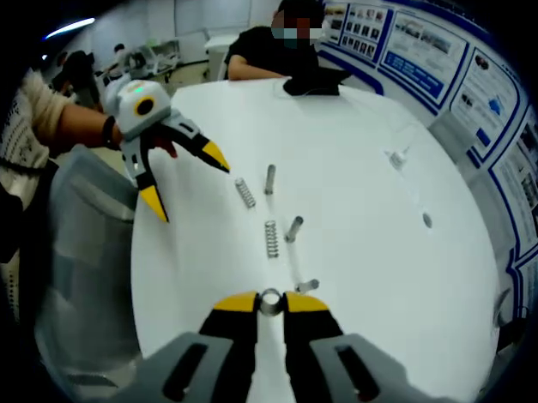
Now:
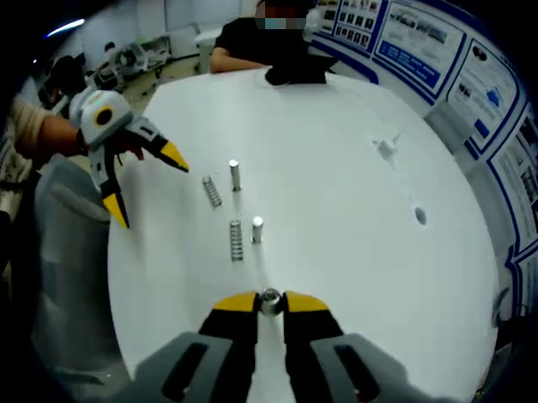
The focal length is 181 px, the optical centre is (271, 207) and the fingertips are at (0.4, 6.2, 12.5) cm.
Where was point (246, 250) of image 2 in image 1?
[280, 248]
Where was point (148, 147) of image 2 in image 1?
[185, 145]
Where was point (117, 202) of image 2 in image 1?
[156, 195]
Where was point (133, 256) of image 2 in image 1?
[160, 253]
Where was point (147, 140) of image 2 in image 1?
[187, 137]
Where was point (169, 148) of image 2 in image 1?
[211, 147]
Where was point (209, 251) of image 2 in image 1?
[245, 249]
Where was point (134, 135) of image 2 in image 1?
[172, 130]
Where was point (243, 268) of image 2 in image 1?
[278, 265]
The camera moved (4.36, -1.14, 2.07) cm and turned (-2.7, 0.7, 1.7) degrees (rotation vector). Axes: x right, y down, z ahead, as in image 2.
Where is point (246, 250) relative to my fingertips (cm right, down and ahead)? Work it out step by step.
Same point in image 1: (280, 248)
Lens distortion: small
With the camera's turn undone = (280, 248) rotated by (2.7, -0.7, -1.7) degrees = (279, 239)
Parallax in x = 279 - 246 = 33 px
Pixels from centre = 279 - 271 = 8 px
Depth = (focal length * move right - pixels from centre * move ahead) / parallax = (181 * 4.36 - 8 * 2.07) / 33 = (789.16 - 16.56) / 33 = 772.6 / 33 = 23.4 cm
Right of the camera: about -3.4 cm
Down from the camera: about 5.6 cm
Offset = (right, down, depth) - fingertips = (-3.4, 5.6, 23.4) - (0.4, 6.2, 12.5) = (-3.8, -0.6, 10.9) cm
Would closing now pinch that exact spot? no
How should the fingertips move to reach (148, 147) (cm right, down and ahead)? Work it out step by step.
Same point in image 1: (185, 145)
Lens distortion: too large to triangulate
Depth by eye: about 19.0 cm
Right of the camera: about -16.4 cm
Down from the camera: about -8.0 cm
Offset = (right, down, depth) - fingertips = (-16.4, -8.0, 19.0) - (0.4, 6.2, 12.5) = (-16.8, -14.2, 6.5) cm
Would closing now pinch that exact spot? no
